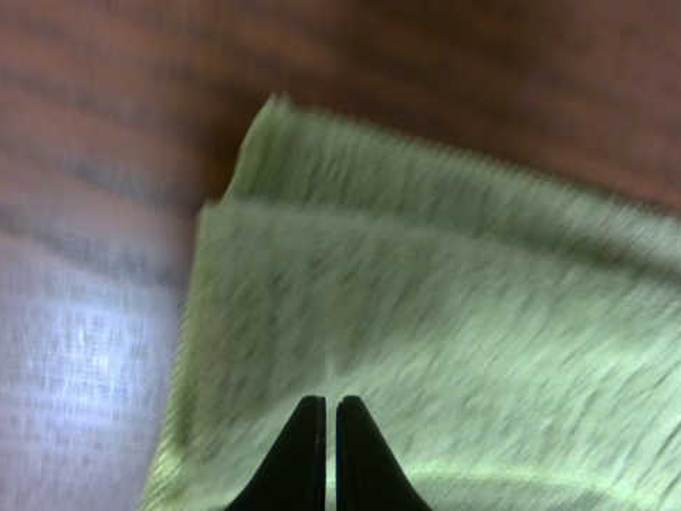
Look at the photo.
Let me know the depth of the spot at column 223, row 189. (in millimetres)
I'd estimate 111 millimetres.
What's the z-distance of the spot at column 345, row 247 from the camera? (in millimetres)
The spot at column 345, row 247 sits about 115 millimetres away.
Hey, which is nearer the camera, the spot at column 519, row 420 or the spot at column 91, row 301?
Going with the spot at column 91, row 301.
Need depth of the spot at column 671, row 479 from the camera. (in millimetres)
Depth: 164 millimetres.
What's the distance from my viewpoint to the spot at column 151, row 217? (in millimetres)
Close to 109 millimetres.
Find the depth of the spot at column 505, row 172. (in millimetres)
I'd estimate 124 millimetres.
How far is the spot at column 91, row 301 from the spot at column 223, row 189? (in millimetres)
Approximately 42 millimetres.
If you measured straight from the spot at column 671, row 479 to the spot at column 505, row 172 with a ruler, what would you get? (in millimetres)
Close to 131 millimetres.
